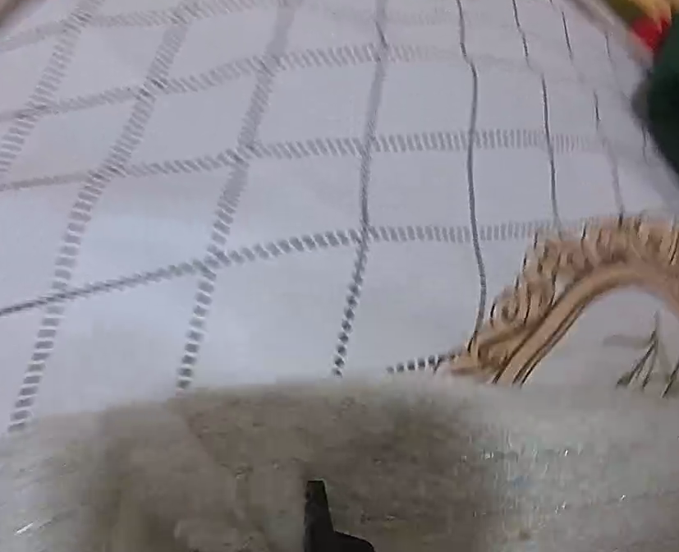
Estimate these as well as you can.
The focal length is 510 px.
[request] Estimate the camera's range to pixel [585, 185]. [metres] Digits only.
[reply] 0.281
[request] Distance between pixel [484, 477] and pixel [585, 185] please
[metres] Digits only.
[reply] 0.211
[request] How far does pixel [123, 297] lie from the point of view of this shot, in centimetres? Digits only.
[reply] 17.6
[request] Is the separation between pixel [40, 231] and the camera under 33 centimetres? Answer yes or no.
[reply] Yes.
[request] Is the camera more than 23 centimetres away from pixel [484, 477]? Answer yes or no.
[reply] No.
